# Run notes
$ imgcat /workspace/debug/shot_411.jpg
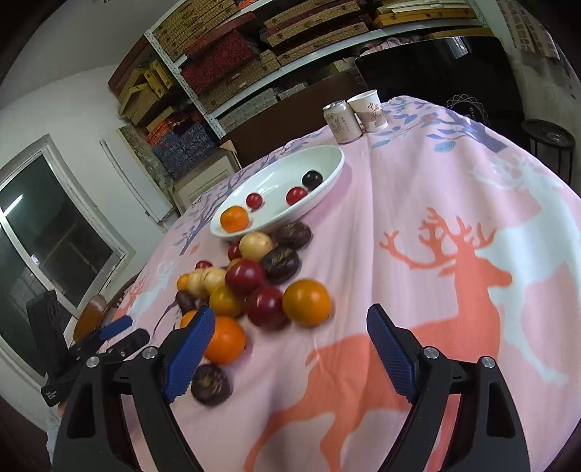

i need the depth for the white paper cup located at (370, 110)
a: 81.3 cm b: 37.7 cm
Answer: b
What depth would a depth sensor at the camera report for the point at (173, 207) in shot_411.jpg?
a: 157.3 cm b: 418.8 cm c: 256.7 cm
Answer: a
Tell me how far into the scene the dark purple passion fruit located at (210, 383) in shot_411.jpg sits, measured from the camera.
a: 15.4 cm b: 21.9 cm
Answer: a
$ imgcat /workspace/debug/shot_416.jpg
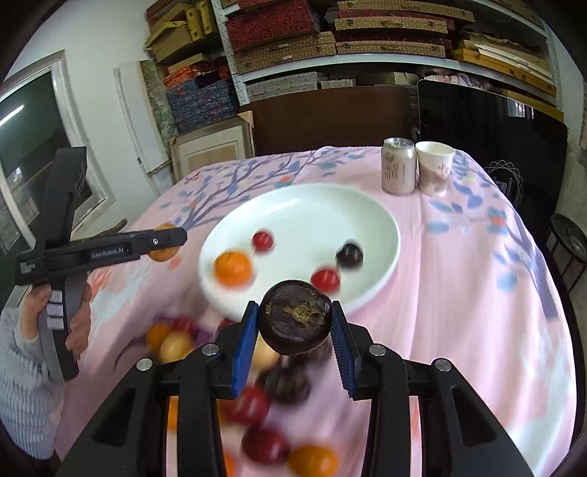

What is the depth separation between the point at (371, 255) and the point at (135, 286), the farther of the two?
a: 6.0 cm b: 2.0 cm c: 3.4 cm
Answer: a
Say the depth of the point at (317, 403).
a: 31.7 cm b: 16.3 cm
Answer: b
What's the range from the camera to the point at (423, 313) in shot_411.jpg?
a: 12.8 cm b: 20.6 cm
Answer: a
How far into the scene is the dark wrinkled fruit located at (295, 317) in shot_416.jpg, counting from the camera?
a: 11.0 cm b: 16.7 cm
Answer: a
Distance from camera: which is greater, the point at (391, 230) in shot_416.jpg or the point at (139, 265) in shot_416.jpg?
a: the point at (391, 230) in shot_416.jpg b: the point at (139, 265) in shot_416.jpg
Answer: b
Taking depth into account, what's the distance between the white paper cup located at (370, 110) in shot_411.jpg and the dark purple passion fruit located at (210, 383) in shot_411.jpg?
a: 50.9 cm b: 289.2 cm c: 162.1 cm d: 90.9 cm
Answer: a
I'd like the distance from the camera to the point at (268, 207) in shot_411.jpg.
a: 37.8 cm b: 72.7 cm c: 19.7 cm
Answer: a
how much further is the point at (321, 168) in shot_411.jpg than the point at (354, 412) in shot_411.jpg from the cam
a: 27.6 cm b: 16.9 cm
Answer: a
